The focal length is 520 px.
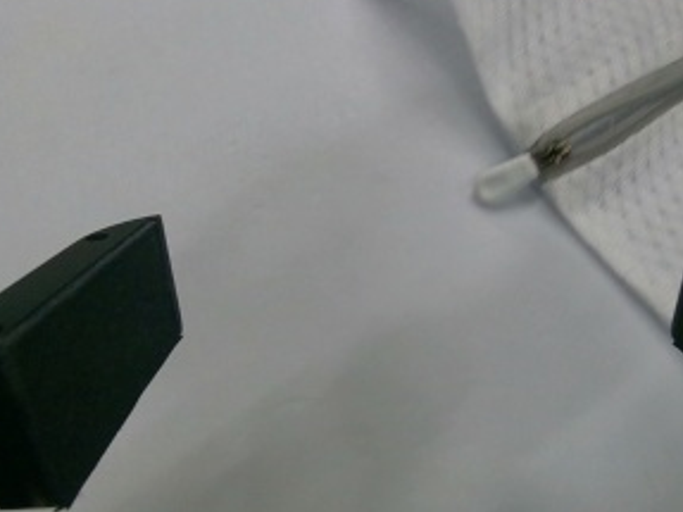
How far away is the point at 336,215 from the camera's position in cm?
16.3

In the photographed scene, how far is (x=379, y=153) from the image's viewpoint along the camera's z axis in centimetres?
17.1

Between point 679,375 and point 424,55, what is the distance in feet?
0.440

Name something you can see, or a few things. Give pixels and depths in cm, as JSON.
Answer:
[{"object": "grey zipper", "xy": [646, 98], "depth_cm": 16.9}]

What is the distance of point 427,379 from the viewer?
0.139 metres

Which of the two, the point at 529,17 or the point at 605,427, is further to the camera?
the point at 529,17

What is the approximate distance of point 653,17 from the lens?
0.184m

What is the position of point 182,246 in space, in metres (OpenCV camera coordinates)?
(-0.048, -0.003, 0.163)

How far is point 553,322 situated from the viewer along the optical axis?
142 millimetres

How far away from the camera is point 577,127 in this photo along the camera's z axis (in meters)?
0.167

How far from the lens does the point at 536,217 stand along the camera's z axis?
0.157 metres

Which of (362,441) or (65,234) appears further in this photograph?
(65,234)

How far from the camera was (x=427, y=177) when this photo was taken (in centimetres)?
16.6

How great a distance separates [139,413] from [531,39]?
0.180 metres

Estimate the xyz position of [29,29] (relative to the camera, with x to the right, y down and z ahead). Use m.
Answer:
(-0.119, -0.087, 0.209)

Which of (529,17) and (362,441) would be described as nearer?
(362,441)

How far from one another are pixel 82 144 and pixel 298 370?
0.110 metres

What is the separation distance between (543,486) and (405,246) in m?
0.075
